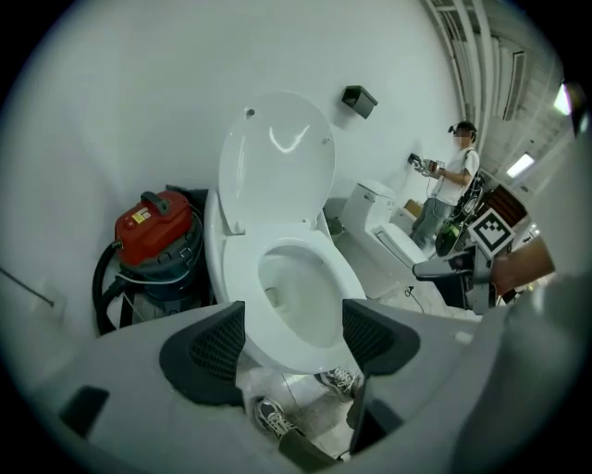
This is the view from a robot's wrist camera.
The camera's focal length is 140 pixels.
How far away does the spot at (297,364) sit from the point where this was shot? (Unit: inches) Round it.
About 8in.
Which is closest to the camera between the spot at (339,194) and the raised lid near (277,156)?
The raised lid near (277,156).
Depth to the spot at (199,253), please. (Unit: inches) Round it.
About 19in.
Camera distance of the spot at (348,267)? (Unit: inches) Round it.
About 18in.
